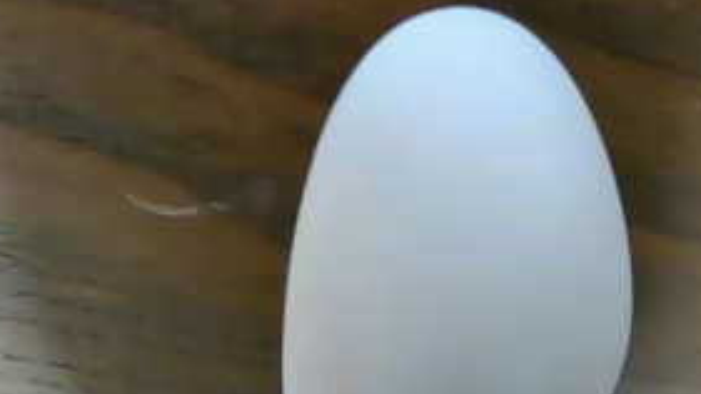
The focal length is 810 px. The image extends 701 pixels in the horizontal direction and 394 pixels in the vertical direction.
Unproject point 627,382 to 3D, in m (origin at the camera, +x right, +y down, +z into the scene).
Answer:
(0.029, 0.020, 0.082)

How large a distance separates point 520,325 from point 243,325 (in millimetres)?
28

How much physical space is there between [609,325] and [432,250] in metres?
0.020

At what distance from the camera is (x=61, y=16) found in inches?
2.84

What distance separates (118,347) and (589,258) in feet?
0.157

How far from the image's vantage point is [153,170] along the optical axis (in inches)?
3.02

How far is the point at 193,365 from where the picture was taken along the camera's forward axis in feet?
0.275

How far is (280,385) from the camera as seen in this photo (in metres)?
0.084

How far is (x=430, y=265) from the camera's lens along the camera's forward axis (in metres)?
0.074

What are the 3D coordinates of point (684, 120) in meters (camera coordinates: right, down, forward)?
(0.030, -0.007, 0.072)

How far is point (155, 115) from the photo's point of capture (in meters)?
0.075

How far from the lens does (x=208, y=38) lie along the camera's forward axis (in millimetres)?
72

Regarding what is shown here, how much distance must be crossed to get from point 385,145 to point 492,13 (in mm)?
14

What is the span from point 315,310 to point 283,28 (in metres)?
0.026

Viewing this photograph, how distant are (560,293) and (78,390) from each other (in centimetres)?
5.1

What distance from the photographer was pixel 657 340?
0.262 feet

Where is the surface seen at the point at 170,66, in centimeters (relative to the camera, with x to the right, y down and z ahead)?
(-1.5, -1.1, 7.3)

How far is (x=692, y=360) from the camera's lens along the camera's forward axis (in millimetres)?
80
